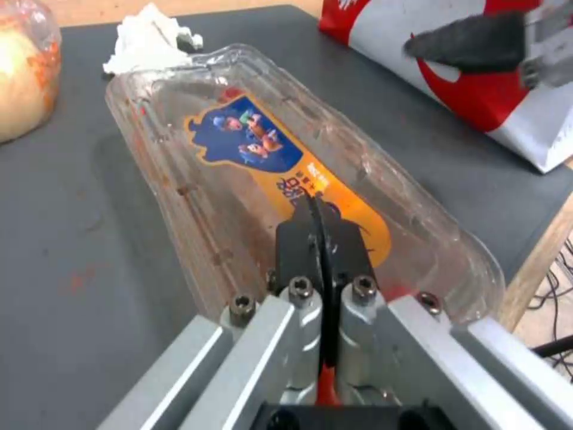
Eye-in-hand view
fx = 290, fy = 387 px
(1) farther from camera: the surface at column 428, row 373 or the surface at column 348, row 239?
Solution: surface at column 348, row 239
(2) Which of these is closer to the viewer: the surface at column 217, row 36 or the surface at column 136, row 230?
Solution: surface at column 136, row 230
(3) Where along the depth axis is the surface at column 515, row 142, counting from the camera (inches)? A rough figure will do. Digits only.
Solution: 9
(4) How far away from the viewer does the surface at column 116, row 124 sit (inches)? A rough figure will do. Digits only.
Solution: 8
